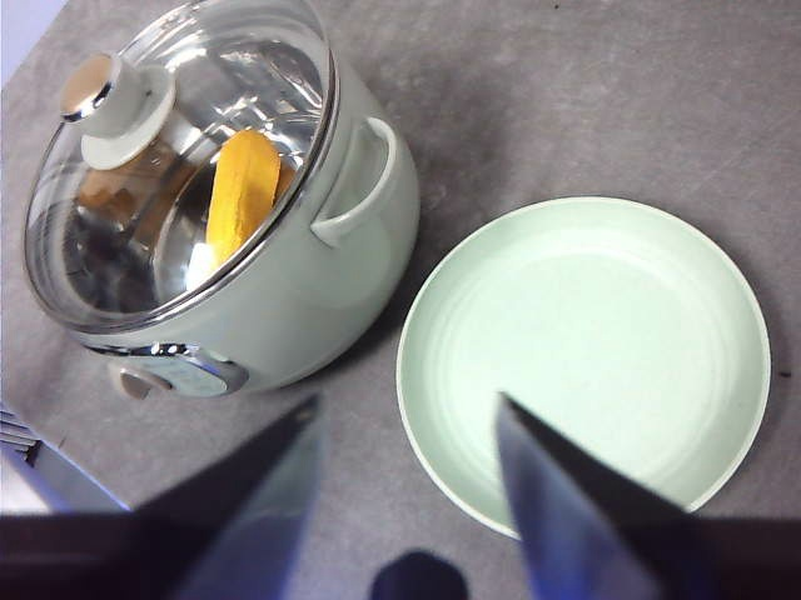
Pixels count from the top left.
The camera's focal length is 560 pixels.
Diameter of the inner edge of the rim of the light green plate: 188 mm
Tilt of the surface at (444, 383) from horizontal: 20°
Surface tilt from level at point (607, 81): 0°
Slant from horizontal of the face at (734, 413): 54°
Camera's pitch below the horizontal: 55°
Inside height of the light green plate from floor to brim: 23 mm
